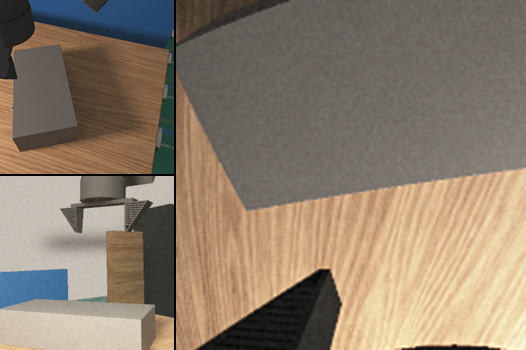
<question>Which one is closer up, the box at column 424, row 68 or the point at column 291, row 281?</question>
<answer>The box at column 424, row 68</answer>
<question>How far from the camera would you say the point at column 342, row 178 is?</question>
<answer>29.9 centimeters</answer>
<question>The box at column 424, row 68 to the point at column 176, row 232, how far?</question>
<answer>33.2 centimeters</answer>
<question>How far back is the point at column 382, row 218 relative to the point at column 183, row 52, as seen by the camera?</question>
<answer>10.4 centimeters</answer>
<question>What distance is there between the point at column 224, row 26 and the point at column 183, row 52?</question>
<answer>3.6 centimeters</answer>
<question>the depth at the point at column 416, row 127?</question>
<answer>26.4 centimeters</answer>
